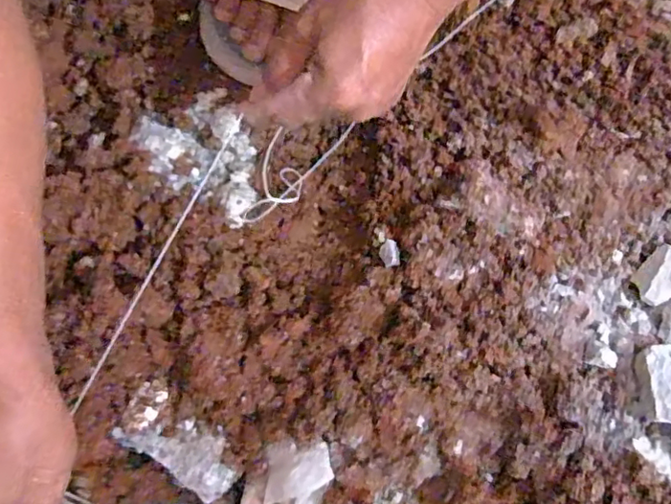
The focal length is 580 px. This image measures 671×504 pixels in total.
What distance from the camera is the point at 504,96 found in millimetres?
413

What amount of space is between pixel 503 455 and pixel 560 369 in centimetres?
6.6

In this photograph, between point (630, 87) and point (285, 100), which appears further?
point (630, 87)

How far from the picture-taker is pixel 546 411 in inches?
13.80

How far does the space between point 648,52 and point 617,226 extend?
5.24 inches

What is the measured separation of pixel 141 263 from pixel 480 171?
0.242 m

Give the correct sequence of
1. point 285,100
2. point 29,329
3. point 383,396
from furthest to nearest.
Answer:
point 383,396
point 285,100
point 29,329

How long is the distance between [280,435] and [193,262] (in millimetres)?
133

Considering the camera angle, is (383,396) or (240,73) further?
(240,73)

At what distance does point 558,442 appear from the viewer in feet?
1.133

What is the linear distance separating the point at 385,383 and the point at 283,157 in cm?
18.3

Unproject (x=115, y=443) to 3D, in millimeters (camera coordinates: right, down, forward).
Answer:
(-153, 133, 405)

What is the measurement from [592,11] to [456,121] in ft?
0.452

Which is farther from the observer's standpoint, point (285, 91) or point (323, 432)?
point (323, 432)

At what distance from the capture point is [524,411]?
1.164 ft

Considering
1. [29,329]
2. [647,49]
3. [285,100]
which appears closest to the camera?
[29,329]

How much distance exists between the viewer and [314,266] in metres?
0.406

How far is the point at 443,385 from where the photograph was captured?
370mm

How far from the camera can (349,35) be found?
12.00 inches

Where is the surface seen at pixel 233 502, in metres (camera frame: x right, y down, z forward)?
(-0.071, 0.174, 0.401)

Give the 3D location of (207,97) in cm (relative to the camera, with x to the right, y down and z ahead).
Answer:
(-9.7, -11.7, 44.8)

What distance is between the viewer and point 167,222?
416 millimetres

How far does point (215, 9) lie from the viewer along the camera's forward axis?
1.482ft
